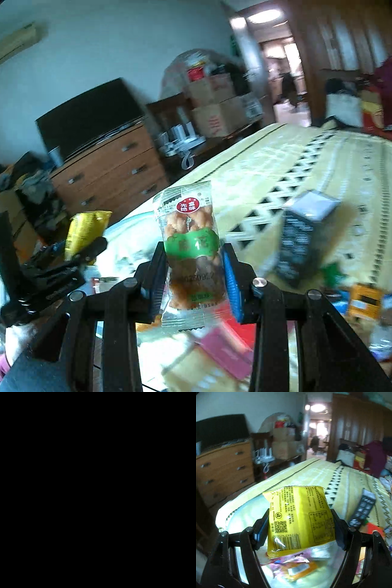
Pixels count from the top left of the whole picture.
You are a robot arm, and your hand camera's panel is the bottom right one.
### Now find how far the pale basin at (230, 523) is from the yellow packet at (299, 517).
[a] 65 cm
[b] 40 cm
b

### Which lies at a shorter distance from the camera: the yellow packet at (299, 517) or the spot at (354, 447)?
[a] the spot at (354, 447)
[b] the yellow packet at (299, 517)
b

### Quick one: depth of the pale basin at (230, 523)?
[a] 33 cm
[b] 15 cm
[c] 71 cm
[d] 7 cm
a

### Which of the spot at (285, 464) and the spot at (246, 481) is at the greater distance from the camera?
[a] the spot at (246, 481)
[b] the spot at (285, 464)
b

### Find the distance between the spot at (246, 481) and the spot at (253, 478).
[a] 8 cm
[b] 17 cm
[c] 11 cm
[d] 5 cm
c

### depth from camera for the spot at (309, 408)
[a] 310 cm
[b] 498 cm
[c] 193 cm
c

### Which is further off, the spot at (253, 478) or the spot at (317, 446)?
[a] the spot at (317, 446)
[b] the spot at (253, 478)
a

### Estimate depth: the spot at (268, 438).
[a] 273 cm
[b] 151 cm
b

